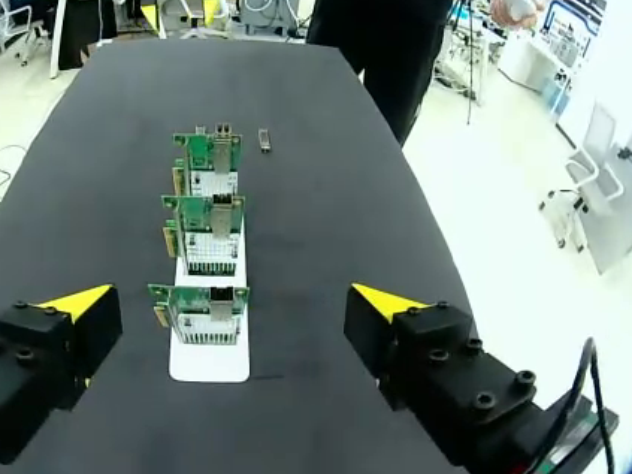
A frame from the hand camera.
In three-dimensional space, how far apart are the spot at pixel column 250, row 260 and the spot at pixel column 163, row 244? Measure in centimetres. Reply in plain English. -> About 10.7 cm.
In terms of distance to the camera, which is greater: the spot at pixel column 153, row 15 or the spot at pixel column 51, row 17? Reply in plain English. -> The spot at pixel column 51, row 17 is the more distant one.
Determine whether the spot at pixel column 41, row 216 is positioned at a distance of less than 10 cm from the camera. Answer yes or no. -> No.
Depth of the spot at pixel column 405, row 97 from the viewer? Measure in centimetres. Reply in plain English. -> The spot at pixel column 405, row 97 sits about 87.1 cm away.
The spot at pixel column 339, row 222 and the spot at pixel column 163, row 244: which is further from the camera? Reply in plain English. -> The spot at pixel column 339, row 222, by depth.
